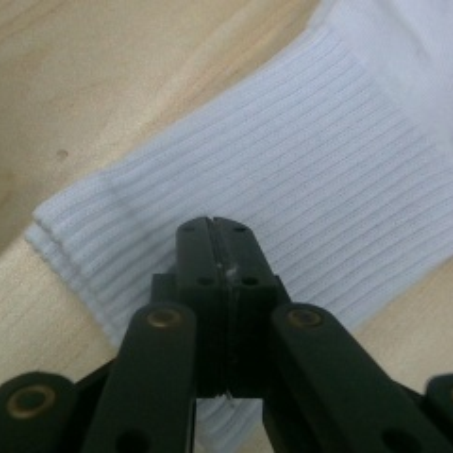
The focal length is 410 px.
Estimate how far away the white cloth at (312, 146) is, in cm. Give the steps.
Physical span ≈ 7.9 cm
Endpoints: (268, 63), (392, 297)
Apparent span = √((392 − 268)² + (297 − 63)²) = 265 px
Depth = focal length × physical span / apparent span = 410 × 7.9 / 265 = 12.2 cm
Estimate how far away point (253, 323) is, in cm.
6.7
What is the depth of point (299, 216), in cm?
11.9
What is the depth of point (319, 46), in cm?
12.7
